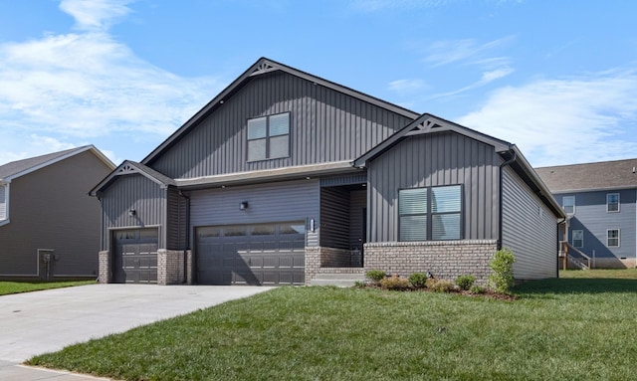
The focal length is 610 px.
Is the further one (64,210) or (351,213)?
(64,210)

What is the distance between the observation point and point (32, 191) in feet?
102

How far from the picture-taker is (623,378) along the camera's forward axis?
23.8 ft

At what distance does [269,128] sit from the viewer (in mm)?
21641

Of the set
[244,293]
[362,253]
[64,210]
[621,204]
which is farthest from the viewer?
[621,204]

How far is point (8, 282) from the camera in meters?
27.5

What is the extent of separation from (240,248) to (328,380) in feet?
47.0

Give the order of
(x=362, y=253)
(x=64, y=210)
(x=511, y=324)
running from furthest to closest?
1. (x=64, y=210)
2. (x=362, y=253)
3. (x=511, y=324)

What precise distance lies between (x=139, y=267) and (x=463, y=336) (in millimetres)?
16812

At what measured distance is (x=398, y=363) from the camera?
822 centimetres

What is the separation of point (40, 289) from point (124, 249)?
352 centimetres

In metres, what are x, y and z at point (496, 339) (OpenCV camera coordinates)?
(2.68, 2.25, 9.25)

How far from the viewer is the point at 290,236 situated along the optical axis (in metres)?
20.5

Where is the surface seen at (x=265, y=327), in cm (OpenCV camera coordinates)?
(-94, 242, 1081)

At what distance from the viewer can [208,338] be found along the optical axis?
33.7ft

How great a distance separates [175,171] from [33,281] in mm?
12177

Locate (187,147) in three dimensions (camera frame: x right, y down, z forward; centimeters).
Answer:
(-503, -165, 2356)

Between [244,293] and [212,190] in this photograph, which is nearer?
[244,293]

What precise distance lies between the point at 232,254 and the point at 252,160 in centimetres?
340

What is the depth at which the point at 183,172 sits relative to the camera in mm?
23500

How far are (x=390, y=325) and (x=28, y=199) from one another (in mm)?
25898

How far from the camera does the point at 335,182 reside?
64.4 ft

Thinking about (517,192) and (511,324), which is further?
(517,192)
